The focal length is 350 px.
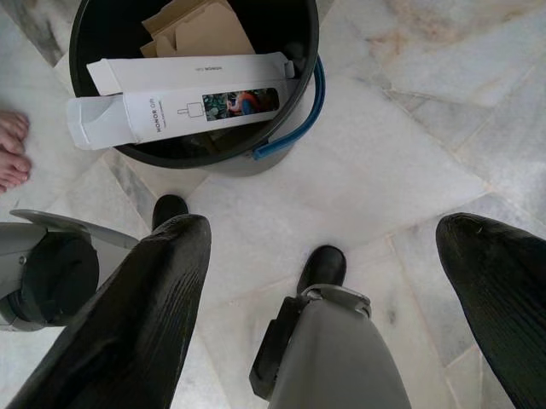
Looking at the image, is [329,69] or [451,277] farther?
[329,69]

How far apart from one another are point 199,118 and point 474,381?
60.5 centimetres

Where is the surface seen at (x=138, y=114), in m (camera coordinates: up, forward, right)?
(0.103, 0.397, -0.155)

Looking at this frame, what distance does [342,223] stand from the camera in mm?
614

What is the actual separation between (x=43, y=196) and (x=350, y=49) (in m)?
0.68

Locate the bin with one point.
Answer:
(229, 160)

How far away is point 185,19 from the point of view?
1.543ft

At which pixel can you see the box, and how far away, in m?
[183, 98], 0.430 m

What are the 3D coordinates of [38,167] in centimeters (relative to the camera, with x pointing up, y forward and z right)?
(7.6, 71.7, -48.9)

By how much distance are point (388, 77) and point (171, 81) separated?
0.39m

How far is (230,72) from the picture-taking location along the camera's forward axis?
18.73 inches

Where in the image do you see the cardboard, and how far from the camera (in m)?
[199, 25], 0.472 m

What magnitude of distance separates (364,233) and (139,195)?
1.425 feet

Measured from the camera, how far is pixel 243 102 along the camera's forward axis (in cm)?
48.1

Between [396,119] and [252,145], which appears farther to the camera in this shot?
[396,119]

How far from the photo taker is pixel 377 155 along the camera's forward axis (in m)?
0.61

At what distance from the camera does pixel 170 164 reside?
36.9 cm

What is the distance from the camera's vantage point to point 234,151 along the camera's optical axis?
1.166 feet

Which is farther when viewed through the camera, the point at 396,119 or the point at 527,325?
the point at 396,119

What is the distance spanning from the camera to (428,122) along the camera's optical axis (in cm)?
60.2
